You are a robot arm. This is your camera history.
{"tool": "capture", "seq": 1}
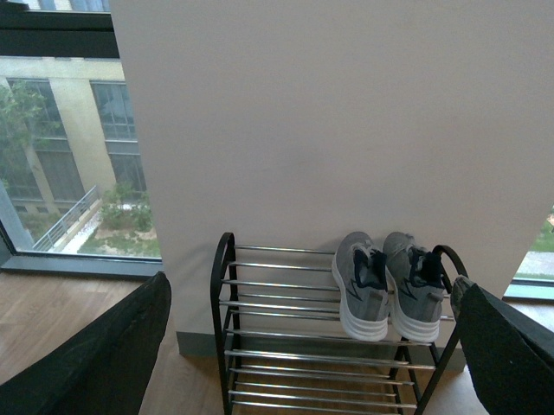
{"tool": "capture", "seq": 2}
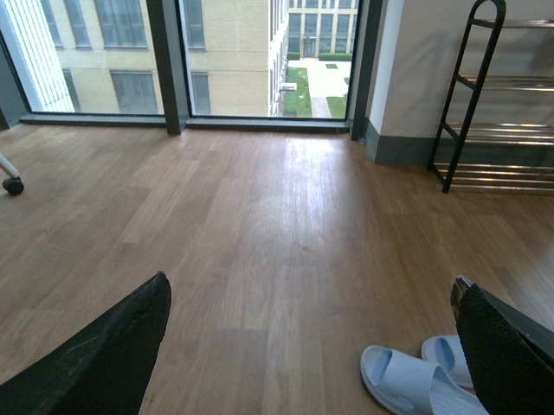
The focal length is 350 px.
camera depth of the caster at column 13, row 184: 112 cm.
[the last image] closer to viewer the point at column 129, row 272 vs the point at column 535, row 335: The point at column 535, row 335.
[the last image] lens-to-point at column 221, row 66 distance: 168 cm.
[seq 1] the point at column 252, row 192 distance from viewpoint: 70 cm.
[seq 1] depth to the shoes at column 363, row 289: 57 cm.
